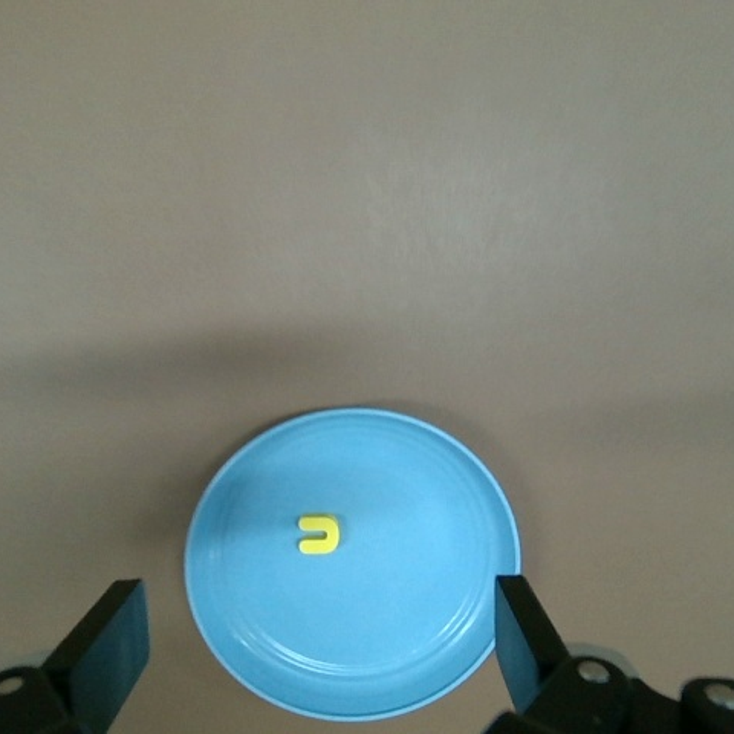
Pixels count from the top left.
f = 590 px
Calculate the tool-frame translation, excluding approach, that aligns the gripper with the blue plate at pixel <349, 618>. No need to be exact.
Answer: right by 5 millimeters and down by 121 millimeters
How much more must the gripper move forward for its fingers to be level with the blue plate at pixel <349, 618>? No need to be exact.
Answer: around 196 millimeters
